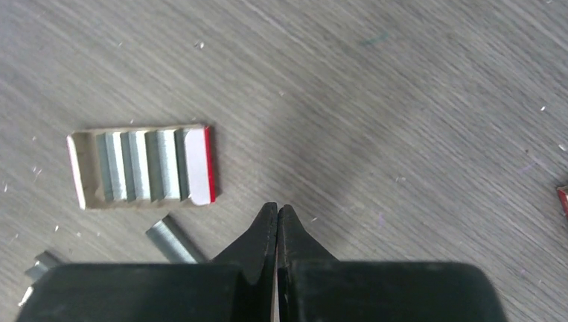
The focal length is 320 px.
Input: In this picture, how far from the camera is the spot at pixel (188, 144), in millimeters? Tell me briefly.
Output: From the lens, the spot at pixel (188, 144) is about 161mm away.
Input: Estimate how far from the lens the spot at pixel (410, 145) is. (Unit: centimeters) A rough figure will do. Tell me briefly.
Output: The spot at pixel (410, 145) lies at roughly 16cm from the camera.
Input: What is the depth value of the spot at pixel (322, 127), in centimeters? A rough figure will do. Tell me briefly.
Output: The estimated depth of the spot at pixel (322, 127) from the camera is 16cm.
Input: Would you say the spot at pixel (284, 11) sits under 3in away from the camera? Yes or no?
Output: No.
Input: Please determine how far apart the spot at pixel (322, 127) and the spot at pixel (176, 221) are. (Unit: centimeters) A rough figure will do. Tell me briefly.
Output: The Euclidean distance from the spot at pixel (322, 127) to the spot at pixel (176, 221) measures 9cm.
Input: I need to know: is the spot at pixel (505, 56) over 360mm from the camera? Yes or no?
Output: No.
